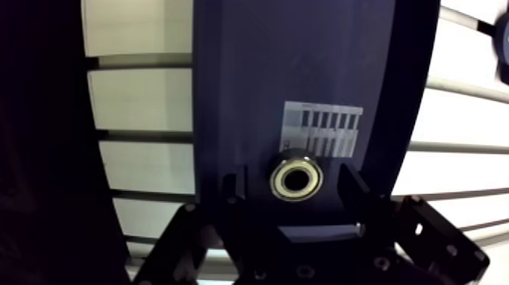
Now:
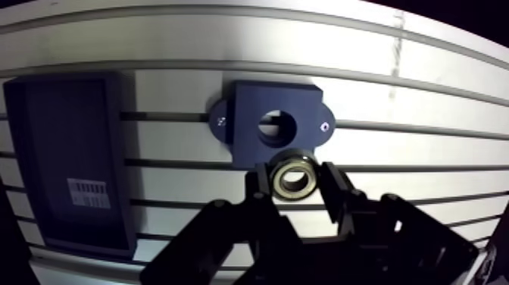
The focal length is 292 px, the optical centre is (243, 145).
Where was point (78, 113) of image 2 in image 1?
out of view
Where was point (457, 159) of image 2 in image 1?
out of view
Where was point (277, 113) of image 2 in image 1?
out of view
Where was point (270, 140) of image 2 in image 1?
out of view
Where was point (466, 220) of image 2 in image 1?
out of view
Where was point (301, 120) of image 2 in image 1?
out of view
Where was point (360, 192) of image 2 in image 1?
on the gripper
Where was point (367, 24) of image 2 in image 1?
out of view
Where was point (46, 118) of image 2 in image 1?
out of view
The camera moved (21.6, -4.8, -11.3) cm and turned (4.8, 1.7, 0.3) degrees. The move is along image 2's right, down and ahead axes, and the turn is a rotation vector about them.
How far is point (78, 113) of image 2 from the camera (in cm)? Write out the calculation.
In image 1: out of view, so can't triangulate
Depth ≈ 25.4 cm
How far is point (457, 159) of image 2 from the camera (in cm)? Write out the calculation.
In image 1: out of view, so can't triangulate
Depth ≈ 30.4 cm
